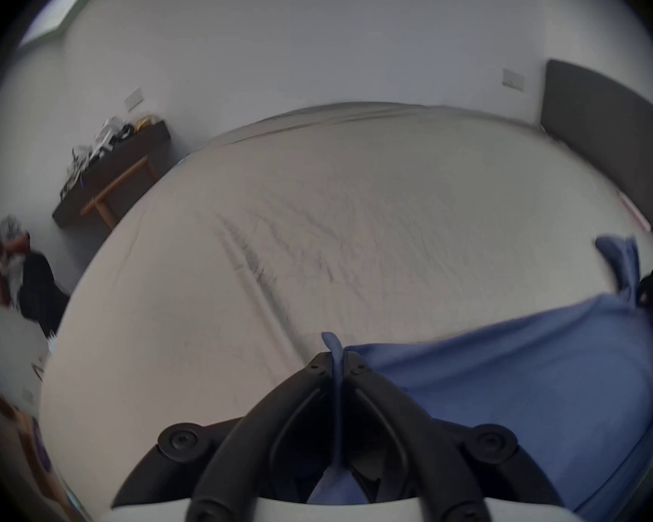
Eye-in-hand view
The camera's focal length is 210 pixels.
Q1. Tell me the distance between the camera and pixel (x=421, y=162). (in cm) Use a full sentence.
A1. By my estimate, pixel (x=421, y=162) is 36.8 cm from the camera.

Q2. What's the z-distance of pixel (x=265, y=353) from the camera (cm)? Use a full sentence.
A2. Pixel (x=265, y=353) sits 17.4 cm from the camera.

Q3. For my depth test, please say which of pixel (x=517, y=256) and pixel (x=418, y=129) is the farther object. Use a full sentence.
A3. Between pixel (x=517, y=256) and pixel (x=418, y=129), the object deeper in the scene is pixel (x=418, y=129).

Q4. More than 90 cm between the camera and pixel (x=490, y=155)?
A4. No

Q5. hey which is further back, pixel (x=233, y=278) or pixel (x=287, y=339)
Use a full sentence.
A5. In terms of distance to the camera, between pixel (x=233, y=278) and pixel (x=287, y=339) the larger belongs to pixel (x=233, y=278).

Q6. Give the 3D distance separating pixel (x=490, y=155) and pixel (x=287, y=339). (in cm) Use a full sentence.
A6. The actual distance between pixel (x=490, y=155) and pixel (x=287, y=339) is close to 57.6 cm.

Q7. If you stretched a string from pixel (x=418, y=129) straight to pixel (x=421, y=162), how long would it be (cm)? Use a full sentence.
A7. Going straight from pixel (x=418, y=129) to pixel (x=421, y=162) covers 26.4 cm.

